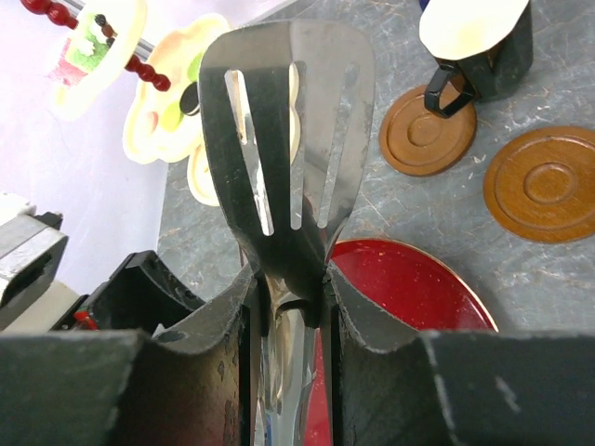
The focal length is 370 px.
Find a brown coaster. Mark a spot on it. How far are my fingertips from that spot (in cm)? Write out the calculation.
Where the fingertips would meet: pixel (290, 267), depth ≈ 14.9 cm
Brown coaster: pixel (540, 178), depth ≈ 33.6 cm
Forward = object depth − fingertip depth = 33.6 − 14.9 = 18.7 cm
Right of the fingertips ≈ 23.0 cm
Down from the fingertips ≈ -6.0 cm
Total distance = √(forward² + right² + down²) = √(18.7² + 23.0² + (-6.0)²) = 30.2 cm
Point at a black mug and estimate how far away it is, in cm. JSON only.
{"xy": [490, 74], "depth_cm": 32.0}
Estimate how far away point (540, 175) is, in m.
0.336
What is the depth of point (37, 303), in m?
0.190
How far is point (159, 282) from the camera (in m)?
0.237
